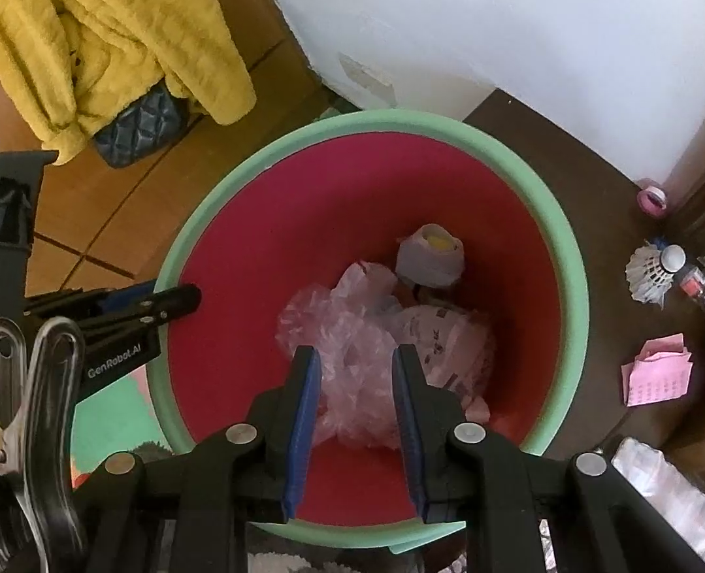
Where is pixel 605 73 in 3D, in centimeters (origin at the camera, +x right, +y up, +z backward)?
(25.7, 21.0, -30.5)

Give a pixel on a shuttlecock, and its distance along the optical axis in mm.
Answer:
[649, 273], 339 mm

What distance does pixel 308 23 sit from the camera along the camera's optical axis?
786 millimetres

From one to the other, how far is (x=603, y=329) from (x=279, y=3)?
955mm

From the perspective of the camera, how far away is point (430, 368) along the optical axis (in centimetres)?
30.9

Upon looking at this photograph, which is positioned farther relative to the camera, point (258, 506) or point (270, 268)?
point (270, 268)

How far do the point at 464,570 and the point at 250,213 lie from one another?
49.6cm

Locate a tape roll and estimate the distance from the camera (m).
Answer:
[653, 198], 0.367 m

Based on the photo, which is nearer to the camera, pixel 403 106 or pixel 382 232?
pixel 382 232

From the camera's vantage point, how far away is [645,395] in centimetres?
33.3

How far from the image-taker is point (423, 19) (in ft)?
1.554

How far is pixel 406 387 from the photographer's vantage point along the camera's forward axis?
103 millimetres

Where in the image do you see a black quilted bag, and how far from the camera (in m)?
(140, 132), 0.713 m

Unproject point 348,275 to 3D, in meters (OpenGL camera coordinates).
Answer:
(-0.004, 0.010, -0.372)

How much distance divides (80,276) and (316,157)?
1.041 m

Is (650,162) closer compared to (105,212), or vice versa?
(650,162)

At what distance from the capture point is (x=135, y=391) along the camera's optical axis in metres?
1.167

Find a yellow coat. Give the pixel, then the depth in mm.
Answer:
[84,25], 477 mm

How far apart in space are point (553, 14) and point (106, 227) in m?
1.076

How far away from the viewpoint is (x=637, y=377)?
33.1 centimetres

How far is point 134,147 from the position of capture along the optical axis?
2.395ft

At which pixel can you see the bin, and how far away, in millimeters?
(568,273), 184 millimeters

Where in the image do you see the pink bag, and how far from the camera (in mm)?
[352, 338], 346 mm
